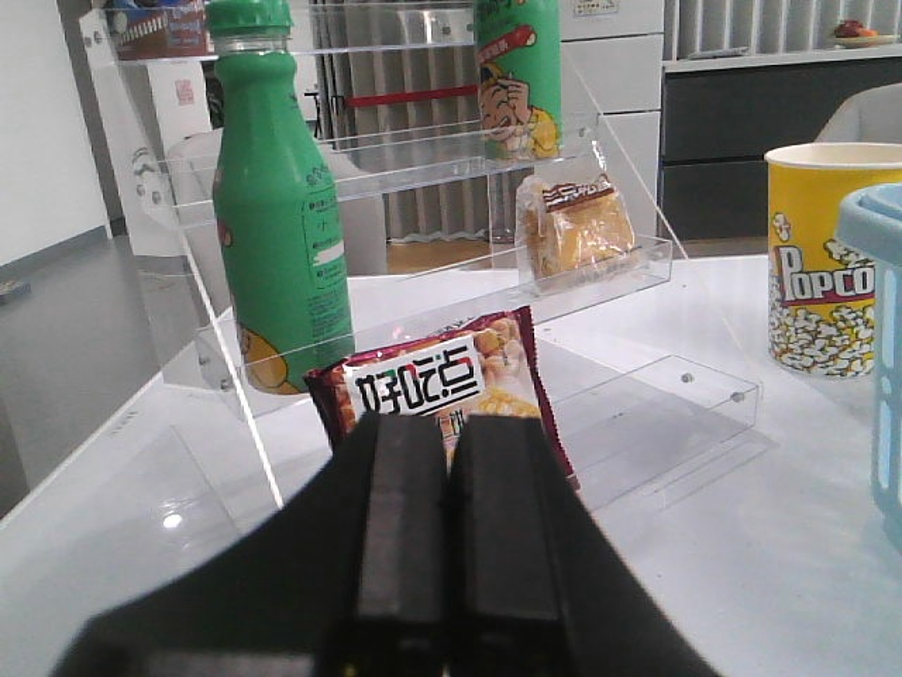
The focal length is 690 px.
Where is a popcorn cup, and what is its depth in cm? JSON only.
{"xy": [822, 281], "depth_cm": 54.4}
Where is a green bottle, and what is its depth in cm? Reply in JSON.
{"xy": [274, 186], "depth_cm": 35.4}
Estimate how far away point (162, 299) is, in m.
0.495
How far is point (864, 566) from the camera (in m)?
0.370
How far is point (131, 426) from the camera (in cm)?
58.5
